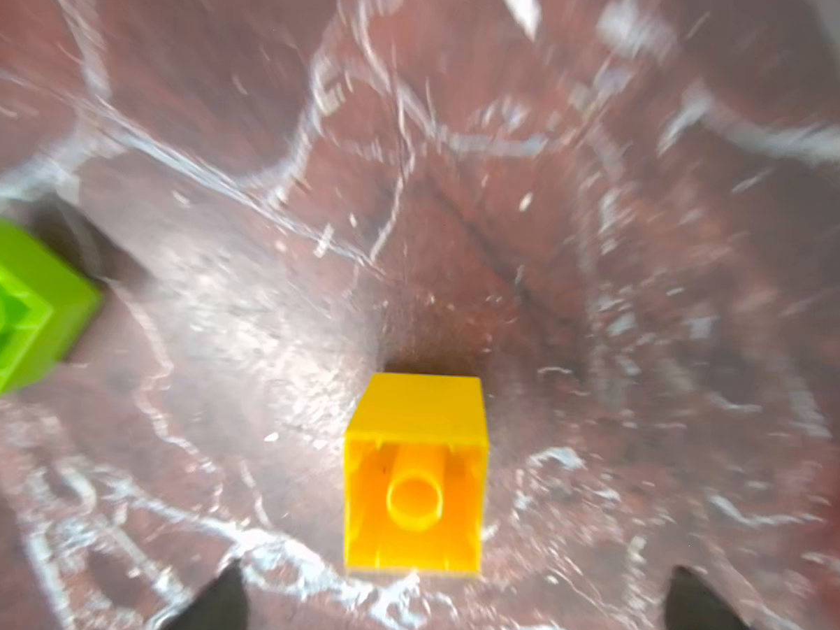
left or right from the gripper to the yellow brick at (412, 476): left
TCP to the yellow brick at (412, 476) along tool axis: 1.8 centimetres
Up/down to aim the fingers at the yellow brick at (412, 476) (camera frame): up
